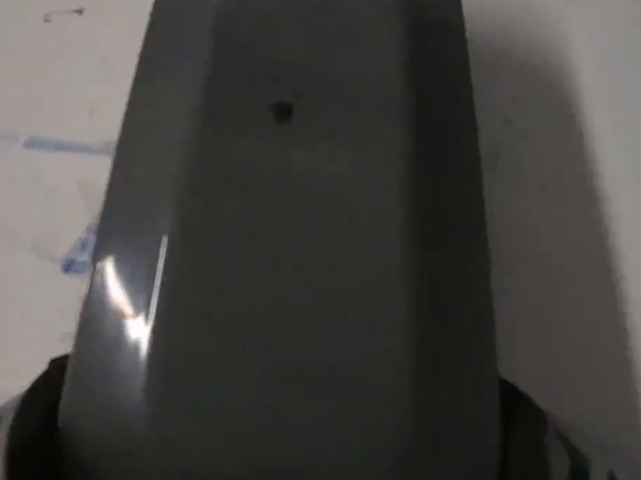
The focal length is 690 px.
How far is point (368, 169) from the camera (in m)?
0.106
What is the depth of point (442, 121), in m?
0.115
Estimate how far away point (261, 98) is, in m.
0.112
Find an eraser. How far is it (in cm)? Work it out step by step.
Location: (278, 265)
Edge pixels: (92, 261), (488, 250)
Size in the image = √((488 − 92)² + (261 − 250)²) = 396 px
Real size ≈ 6.0 cm
Depth = focal length × real size / size in the image = 690 × 6.0 / 396 = 10.5 cm
